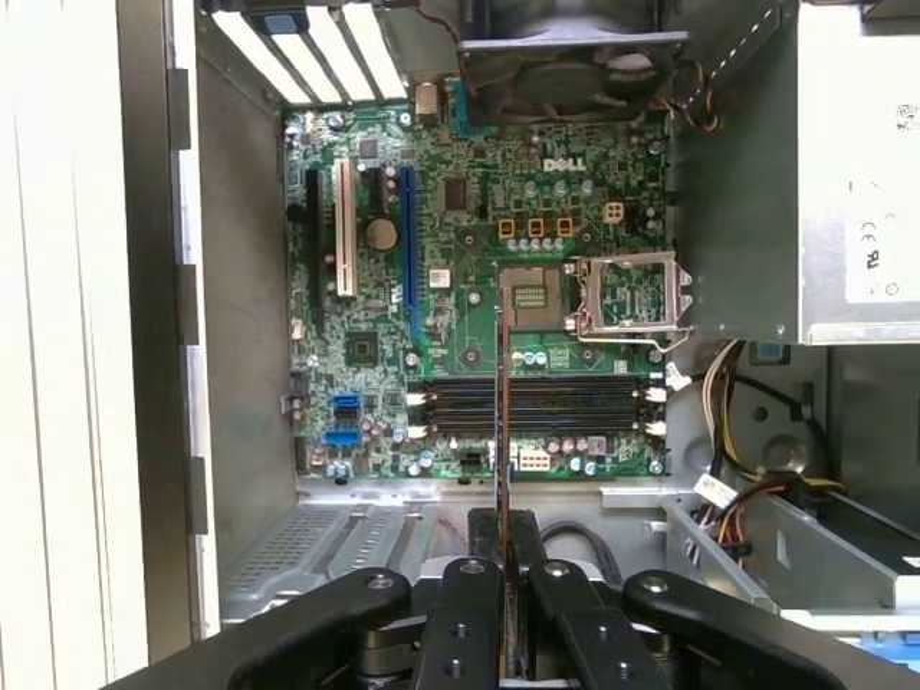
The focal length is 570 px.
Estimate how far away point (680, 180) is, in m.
0.354
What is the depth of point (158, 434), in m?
0.222
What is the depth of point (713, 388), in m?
0.362
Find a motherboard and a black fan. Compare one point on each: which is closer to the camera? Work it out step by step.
Motherboard: at (423, 216), depth ≈ 36.6 cm
Black fan: at (548, 61), depth ≈ 23.9 cm
Compare the depths: 23.9 < 36.6
Closer to the camera: black fan
